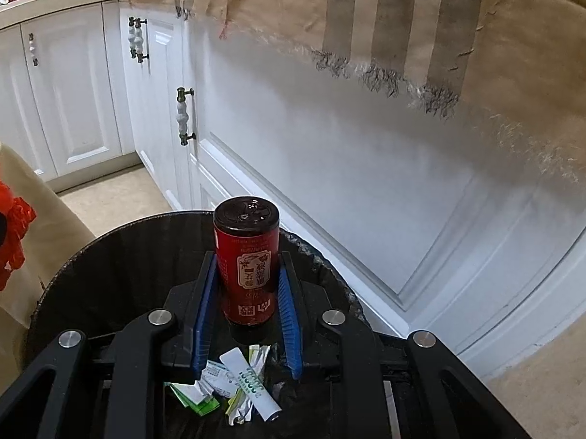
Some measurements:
For the red can, the width is 22 mm.
Measured in 3D, the distance from the round black trash bin at pixel (125, 273) to the red can at pixel (246, 221) is 238 mm.
Measured from the camera, the red can is 102 mm away.
The distance from the camera to the round black trash bin comes out to 286 mm.
